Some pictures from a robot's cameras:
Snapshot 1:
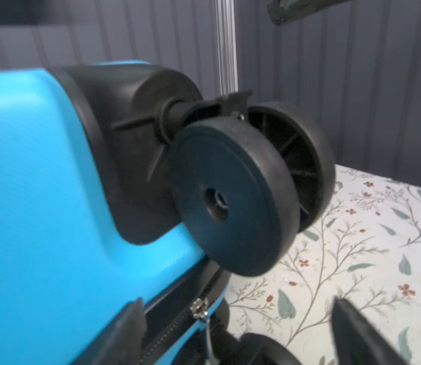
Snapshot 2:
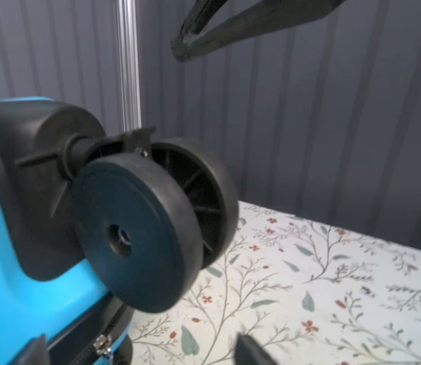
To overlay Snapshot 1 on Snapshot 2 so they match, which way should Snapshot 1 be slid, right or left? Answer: Left
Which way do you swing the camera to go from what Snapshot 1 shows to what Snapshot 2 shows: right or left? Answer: Right
